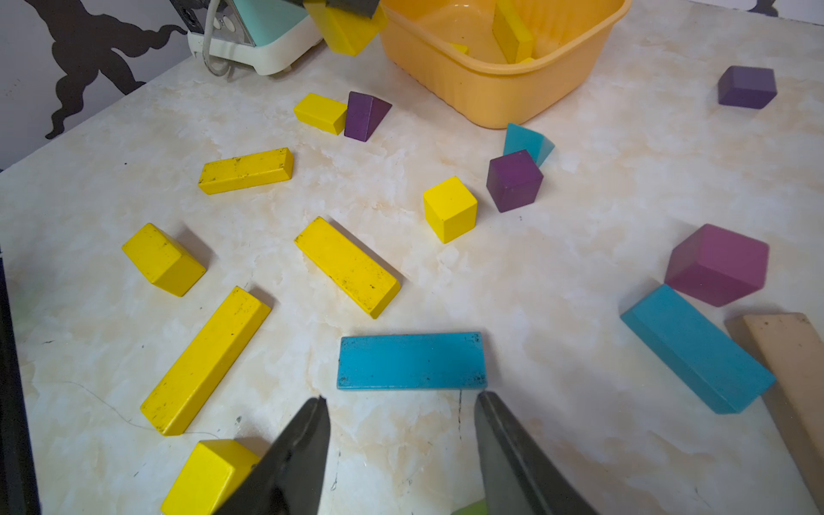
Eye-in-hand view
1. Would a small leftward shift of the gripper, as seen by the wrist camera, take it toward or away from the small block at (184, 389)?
Toward
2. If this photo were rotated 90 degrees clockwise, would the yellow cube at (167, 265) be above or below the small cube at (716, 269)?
Above
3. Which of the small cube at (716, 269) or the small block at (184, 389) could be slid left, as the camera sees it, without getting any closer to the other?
The small block
